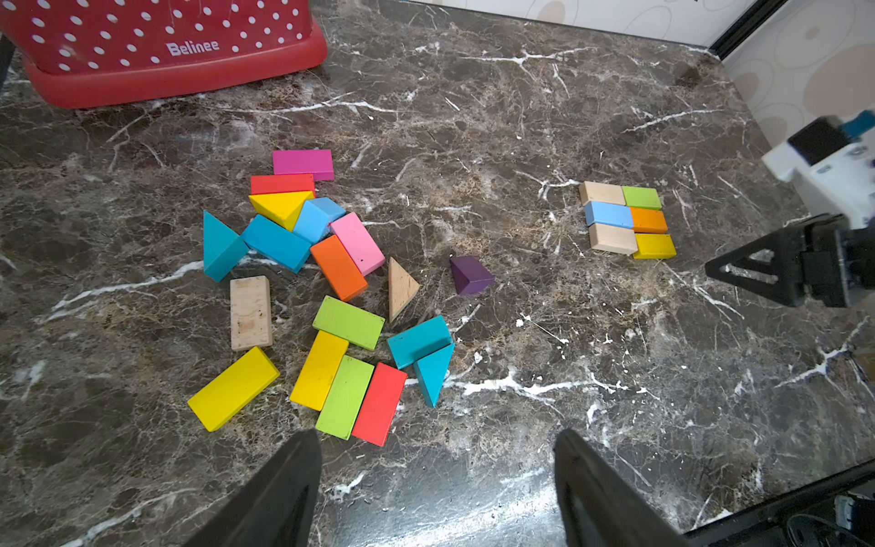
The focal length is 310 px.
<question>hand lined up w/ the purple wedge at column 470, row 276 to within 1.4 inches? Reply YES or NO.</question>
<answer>NO</answer>
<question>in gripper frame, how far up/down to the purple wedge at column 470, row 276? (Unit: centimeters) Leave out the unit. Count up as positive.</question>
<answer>-5.6</answer>
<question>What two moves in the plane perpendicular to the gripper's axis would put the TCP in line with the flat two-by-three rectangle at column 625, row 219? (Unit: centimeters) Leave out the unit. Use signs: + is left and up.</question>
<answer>-26.0, -3.7</answer>
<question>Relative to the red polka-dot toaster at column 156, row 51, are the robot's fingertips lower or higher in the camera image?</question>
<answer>lower</answer>
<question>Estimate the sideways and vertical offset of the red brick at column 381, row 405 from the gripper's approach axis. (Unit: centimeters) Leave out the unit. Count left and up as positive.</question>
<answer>4.6, -13.2</answer>
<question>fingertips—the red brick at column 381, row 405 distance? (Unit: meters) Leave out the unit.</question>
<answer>0.191</answer>
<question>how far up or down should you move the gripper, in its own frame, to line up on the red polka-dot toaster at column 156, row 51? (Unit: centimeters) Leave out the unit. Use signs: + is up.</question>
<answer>13.4</answer>
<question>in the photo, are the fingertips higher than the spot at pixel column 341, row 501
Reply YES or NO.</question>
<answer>YES</answer>
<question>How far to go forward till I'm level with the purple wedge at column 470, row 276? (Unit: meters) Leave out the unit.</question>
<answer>0.217</answer>
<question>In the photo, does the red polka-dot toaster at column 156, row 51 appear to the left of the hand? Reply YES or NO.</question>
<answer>YES</answer>
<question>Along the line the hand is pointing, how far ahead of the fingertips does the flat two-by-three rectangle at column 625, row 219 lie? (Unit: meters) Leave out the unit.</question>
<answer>0.335</answer>
